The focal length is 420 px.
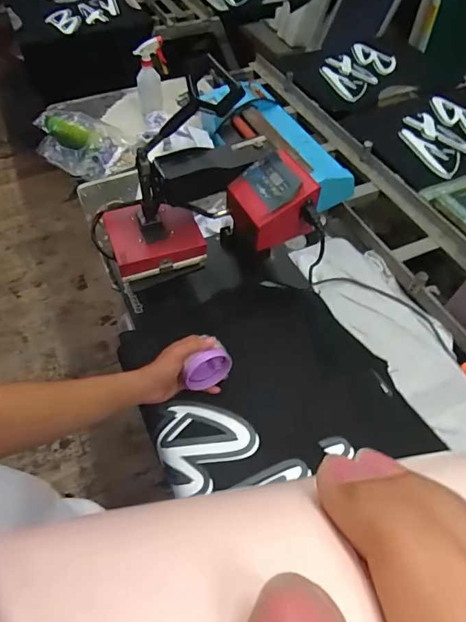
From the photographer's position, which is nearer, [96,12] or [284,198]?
[284,198]

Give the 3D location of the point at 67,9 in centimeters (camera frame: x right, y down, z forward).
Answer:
(-71.8, -130.5, 176.0)

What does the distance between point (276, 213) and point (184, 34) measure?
168.0 cm

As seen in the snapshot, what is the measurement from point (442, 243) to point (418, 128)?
472 millimetres

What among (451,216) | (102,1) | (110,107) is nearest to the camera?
(451,216)

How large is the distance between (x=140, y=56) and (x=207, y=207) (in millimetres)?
771

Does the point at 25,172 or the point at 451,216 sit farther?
the point at 25,172

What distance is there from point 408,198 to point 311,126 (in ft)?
1.436

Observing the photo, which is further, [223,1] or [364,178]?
[223,1]

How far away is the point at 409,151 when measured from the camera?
1283mm

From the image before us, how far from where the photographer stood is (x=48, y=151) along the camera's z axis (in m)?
1.221

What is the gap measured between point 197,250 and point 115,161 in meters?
0.625

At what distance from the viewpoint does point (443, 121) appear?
1.363 meters

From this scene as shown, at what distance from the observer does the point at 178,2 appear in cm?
193.7

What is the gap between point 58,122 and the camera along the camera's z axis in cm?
119.7

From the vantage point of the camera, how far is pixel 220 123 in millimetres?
1209

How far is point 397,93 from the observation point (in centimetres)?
148.0

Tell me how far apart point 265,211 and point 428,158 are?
0.852 metres

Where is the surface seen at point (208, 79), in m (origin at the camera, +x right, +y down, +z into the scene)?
(-0.085, -0.805, 1.438)

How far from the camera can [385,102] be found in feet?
4.929

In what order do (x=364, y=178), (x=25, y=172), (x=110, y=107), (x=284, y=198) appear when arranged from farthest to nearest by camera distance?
(x=25, y=172) > (x=110, y=107) > (x=364, y=178) > (x=284, y=198)

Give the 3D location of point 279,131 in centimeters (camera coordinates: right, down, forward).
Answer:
(12.8, -49.8, 115.7)

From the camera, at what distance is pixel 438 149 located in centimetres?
127.5
